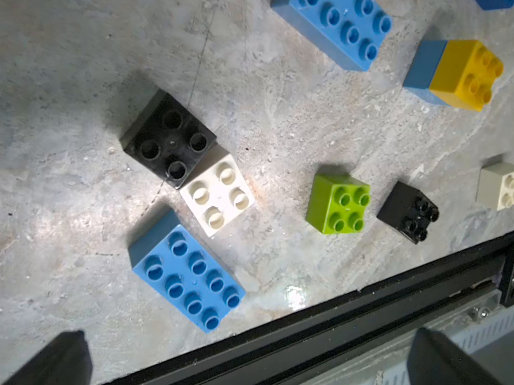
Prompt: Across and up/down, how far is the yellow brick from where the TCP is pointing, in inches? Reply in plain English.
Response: Move 5.2 inches to the right and 1.6 inches up to align with the yellow brick.

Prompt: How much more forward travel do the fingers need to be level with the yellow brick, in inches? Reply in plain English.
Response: 5.4 inches from the fingertips.

